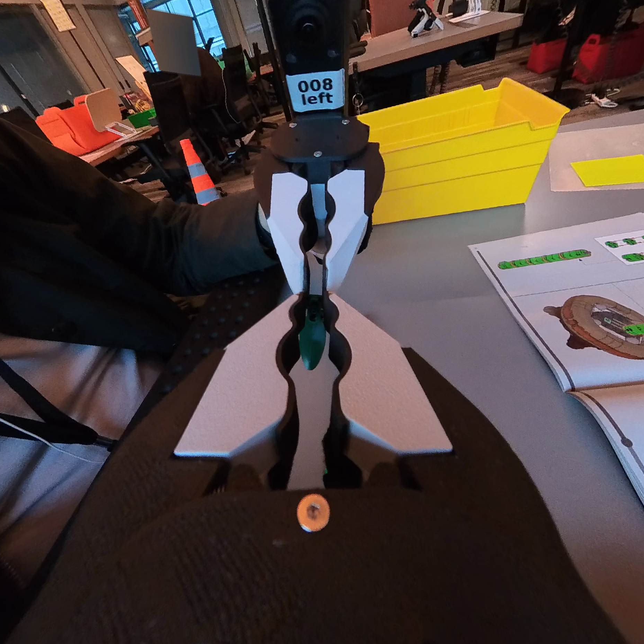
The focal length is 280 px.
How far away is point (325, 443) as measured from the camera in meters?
0.215

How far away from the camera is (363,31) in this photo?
11.493 feet

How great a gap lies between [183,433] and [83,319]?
1.024ft

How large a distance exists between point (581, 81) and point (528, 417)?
4000mm

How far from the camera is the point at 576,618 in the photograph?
0.043 m

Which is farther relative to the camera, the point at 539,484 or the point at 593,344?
the point at 593,344

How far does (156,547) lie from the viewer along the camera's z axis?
46mm

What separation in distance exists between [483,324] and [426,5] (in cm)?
185.4

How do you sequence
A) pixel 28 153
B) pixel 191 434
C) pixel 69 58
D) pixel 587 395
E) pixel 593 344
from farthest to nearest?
pixel 69 58 → pixel 28 153 → pixel 593 344 → pixel 587 395 → pixel 191 434

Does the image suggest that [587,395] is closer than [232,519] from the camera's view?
No

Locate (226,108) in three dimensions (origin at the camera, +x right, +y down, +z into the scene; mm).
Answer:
(-946, -2107, 2709)

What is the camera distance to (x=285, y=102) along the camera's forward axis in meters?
2.326

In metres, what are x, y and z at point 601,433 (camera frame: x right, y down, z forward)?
(0.178, 0.071, 0.182)

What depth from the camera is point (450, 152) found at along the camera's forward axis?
0.325 meters

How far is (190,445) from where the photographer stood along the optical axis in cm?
6.5

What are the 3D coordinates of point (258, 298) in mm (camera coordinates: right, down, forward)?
(-76, -28, 328)

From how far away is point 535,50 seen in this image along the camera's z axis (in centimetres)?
303.1

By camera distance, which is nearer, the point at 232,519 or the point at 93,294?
the point at 232,519

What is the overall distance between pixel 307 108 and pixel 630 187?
40.6 centimetres

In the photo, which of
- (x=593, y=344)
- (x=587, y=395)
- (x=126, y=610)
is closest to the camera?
(x=126, y=610)

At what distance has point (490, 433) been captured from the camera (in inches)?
2.71

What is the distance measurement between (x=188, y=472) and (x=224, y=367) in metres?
0.033

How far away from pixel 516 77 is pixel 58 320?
4830 millimetres
